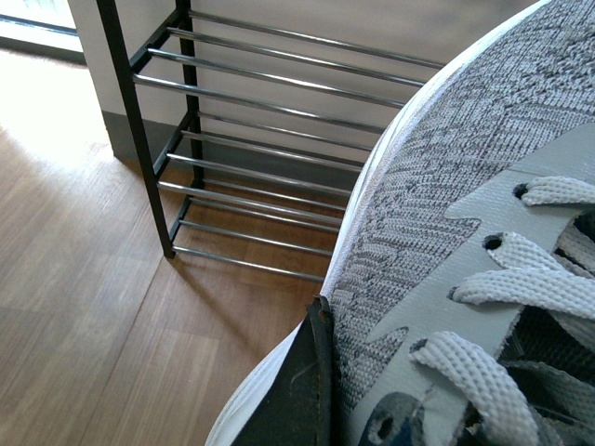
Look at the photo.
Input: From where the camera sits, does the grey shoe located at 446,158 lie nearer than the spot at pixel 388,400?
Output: no
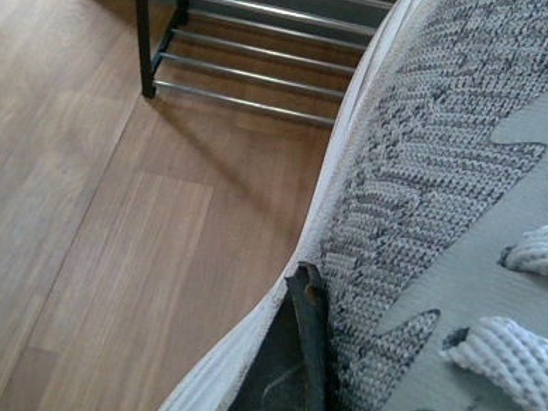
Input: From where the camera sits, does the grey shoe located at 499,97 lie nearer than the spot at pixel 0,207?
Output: yes
